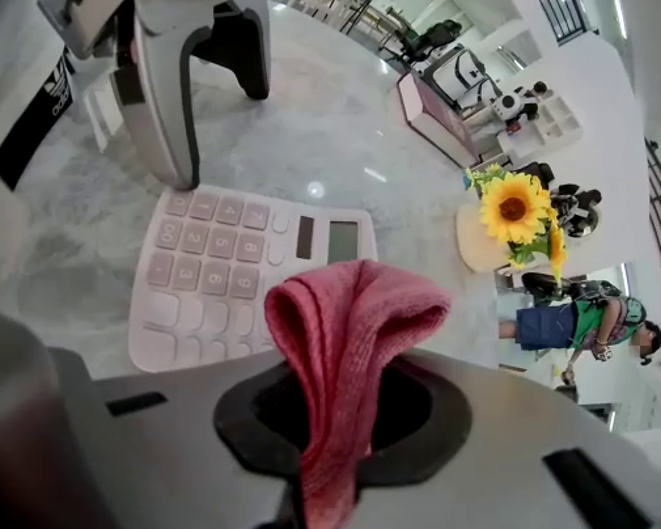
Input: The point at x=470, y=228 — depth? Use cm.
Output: roughly 26.6cm
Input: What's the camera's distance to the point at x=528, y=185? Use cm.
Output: roughly 17.3cm
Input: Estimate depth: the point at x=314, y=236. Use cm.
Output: roughly 13.5cm
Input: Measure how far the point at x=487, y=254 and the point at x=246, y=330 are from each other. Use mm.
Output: roughly 326mm
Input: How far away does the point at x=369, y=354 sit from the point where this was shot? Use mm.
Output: roughly 74mm
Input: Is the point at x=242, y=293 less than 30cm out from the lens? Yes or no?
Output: yes
